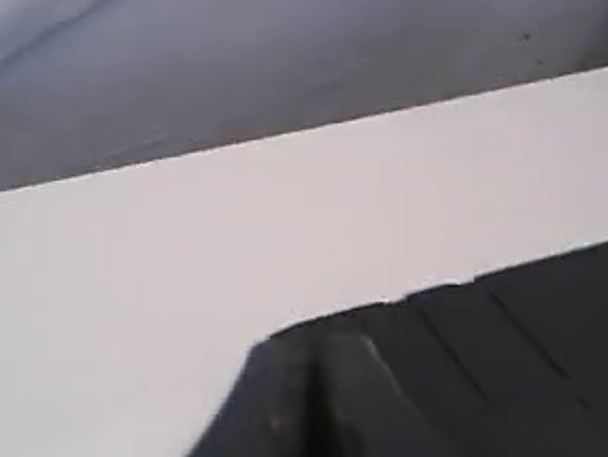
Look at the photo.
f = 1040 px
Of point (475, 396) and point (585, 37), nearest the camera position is point (475, 396).
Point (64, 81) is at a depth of 93.9 cm.
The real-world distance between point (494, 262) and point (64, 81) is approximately 48.8 cm.
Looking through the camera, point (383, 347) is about 46.5 cm away.
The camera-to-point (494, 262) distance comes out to 60.8 cm.
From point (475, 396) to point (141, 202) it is 29.8 cm.
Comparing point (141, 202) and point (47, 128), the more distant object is point (47, 128).
